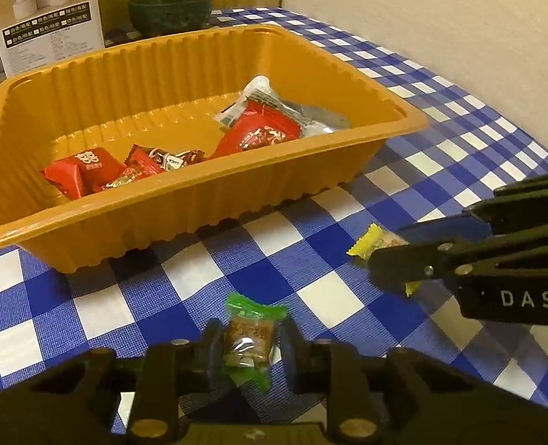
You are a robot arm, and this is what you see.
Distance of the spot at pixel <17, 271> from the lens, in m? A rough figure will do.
Around 0.17 m.

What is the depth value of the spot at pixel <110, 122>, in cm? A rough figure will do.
It's roughly 29 cm from the lens.

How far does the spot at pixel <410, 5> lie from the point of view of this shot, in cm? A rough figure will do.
45 cm.

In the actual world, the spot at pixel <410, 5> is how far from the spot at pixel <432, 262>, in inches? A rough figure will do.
Roughly 19 in in a straight line.

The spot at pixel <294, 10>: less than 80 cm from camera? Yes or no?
Yes

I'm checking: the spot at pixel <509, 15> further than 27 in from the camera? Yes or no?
No

